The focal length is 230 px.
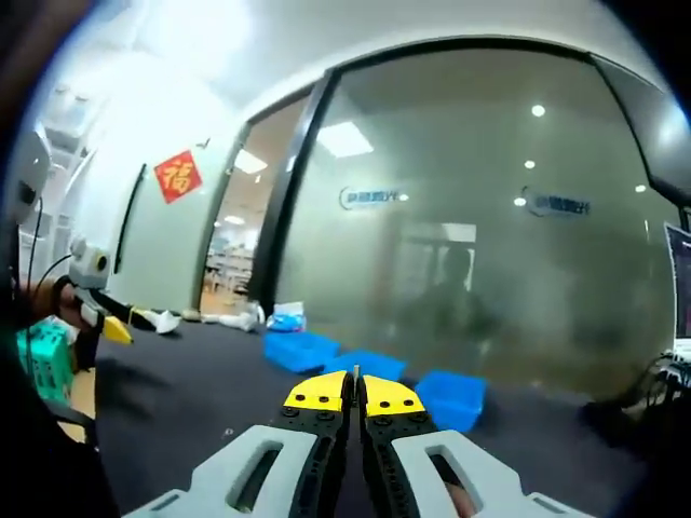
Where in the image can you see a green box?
(43, 362)

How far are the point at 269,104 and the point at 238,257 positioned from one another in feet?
4.17

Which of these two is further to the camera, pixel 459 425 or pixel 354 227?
pixel 354 227

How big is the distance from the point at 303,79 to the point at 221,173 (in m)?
0.99

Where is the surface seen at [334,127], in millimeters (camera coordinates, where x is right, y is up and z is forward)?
(-114, 689, 988)

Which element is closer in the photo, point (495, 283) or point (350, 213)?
point (495, 283)

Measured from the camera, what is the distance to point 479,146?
60.5cm

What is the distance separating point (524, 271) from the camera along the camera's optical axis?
49.7 cm

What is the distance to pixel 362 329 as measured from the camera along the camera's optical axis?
0.73 metres

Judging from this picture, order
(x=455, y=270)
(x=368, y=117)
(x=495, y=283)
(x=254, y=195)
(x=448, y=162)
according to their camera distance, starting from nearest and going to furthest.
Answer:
(x=495, y=283), (x=455, y=270), (x=448, y=162), (x=368, y=117), (x=254, y=195)

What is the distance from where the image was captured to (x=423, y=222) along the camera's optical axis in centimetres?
67.8

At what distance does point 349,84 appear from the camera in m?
1.02

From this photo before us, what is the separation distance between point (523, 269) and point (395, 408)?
611 millimetres

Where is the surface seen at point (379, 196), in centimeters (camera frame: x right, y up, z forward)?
(7.9, 24.4, 77.9)

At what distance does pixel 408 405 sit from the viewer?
74mm

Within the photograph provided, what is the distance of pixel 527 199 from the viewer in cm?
51.0

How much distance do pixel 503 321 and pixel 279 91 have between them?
2.09 metres

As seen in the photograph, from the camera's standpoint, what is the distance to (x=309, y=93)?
1273 mm
